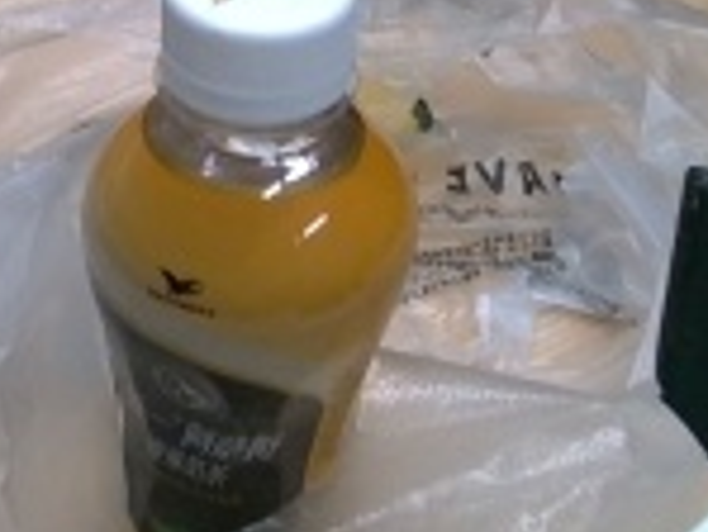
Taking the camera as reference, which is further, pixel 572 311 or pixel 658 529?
pixel 572 311

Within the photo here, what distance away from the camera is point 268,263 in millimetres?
163

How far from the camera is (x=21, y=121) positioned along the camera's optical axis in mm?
291

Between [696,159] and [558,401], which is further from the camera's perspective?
[696,159]

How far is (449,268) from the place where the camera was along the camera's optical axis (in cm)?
32.7

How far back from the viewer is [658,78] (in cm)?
32.6

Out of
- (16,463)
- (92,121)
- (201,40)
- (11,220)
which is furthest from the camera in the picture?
(92,121)

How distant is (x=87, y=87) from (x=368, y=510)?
0.167 m

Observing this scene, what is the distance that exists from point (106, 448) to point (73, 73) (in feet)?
0.387

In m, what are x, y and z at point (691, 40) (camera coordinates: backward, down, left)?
(-0.317, -0.066, -0.096)

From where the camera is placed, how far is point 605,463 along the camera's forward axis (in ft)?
0.614

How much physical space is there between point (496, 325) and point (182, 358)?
15.9 centimetres

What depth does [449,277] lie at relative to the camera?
0.325 metres

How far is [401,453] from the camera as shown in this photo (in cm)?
18.6

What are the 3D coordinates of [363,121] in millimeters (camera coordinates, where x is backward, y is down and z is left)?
(-174, -24, -1)

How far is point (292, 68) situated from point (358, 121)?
0.027 m

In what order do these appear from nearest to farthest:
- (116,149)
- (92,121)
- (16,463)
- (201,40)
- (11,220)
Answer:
(201,40) < (116,149) < (16,463) < (11,220) < (92,121)

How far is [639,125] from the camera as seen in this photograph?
329mm

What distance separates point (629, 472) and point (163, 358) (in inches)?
3.19

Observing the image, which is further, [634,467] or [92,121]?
[92,121]

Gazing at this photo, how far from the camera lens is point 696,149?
318mm

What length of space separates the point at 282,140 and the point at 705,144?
0.195 metres

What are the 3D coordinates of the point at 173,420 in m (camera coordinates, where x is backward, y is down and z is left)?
(-0.193, 0.029, 0.034)
